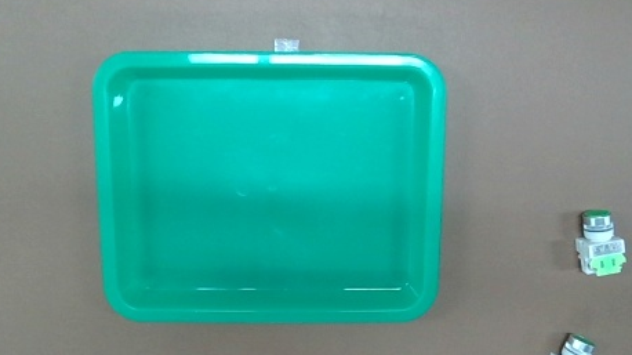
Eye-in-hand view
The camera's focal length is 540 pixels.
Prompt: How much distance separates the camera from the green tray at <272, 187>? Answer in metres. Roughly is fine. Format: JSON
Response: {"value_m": 0.54}

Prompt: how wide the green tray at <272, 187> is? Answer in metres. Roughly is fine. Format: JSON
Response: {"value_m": 0.33}

